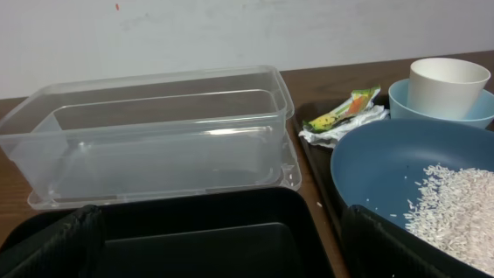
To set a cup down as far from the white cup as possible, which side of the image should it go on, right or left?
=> left
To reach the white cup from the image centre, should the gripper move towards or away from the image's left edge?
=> away from
